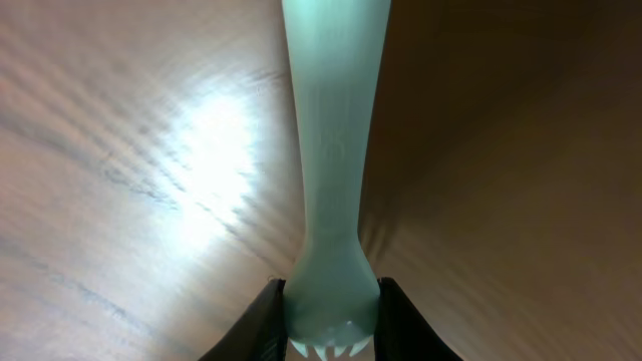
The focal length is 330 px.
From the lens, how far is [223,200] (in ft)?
0.40

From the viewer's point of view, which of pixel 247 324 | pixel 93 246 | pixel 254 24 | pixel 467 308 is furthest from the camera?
pixel 467 308

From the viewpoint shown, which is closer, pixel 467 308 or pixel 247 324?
pixel 247 324

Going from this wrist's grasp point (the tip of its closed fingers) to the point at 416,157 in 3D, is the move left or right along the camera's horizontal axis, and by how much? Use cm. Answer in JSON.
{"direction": "right", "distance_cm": 3.4}

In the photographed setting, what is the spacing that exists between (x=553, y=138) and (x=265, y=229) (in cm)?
11.0

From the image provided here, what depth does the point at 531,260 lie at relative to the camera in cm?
14.1

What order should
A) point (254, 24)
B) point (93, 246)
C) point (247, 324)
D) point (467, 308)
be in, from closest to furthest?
1. point (247, 324)
2. point (254, 24)
3. point (93, 246)
4. point (467, 308)

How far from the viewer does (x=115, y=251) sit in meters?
0.13

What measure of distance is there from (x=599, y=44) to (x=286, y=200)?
0.368ft

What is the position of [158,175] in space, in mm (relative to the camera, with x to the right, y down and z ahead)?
(-60, -2, 118)

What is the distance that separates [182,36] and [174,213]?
0.07 m

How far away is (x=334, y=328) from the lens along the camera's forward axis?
0.08 m

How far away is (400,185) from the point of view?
12.1cm

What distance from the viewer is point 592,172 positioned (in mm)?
120

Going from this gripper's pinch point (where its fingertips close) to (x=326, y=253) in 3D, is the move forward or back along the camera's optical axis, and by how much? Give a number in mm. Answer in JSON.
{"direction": "back", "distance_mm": 18}

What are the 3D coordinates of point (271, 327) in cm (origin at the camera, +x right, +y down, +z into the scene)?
(-1.1, 3.2, 7.1)

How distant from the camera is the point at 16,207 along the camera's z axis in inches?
4.86

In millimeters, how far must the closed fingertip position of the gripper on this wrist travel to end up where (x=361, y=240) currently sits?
42

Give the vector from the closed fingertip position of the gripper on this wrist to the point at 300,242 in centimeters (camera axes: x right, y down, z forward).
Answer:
(-0.9, -0.9, 3.8)

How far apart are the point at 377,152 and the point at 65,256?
13.6 cm

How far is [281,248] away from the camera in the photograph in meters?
0.14

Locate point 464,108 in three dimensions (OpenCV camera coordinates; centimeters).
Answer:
(4.6, -2.4, 10.7)

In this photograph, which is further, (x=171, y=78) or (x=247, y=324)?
(x=171, y=78)

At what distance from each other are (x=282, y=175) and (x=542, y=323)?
0.15 metres

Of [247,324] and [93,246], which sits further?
[93,246]

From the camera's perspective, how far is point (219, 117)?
107 millimetres

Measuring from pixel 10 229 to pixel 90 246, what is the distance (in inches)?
1.18
